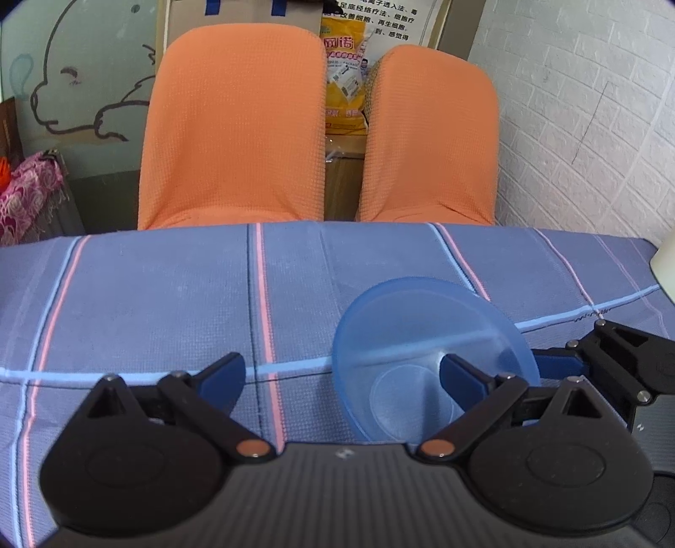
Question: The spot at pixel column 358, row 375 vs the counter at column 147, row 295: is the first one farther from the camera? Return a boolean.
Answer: false

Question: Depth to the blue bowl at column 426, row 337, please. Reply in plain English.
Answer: About 14.4 cm.

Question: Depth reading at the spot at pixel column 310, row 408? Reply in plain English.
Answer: Roughly 14.3 cm from the viewpoint.

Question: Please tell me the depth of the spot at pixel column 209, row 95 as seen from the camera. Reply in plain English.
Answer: 46.1 cm, roughly.

